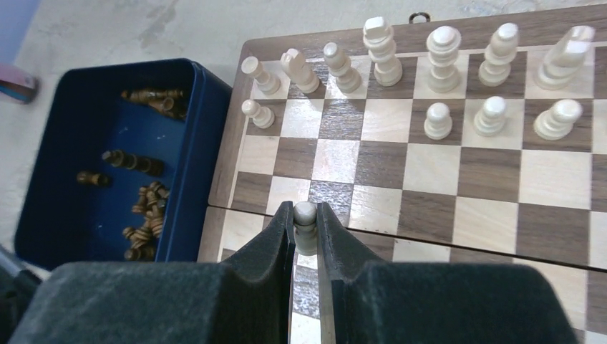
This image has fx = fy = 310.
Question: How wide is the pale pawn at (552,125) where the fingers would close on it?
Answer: 2.5 centimetres

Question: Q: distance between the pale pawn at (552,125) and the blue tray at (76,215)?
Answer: 41.6 centimetres

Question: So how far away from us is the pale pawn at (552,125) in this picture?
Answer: 15.5 centimetres

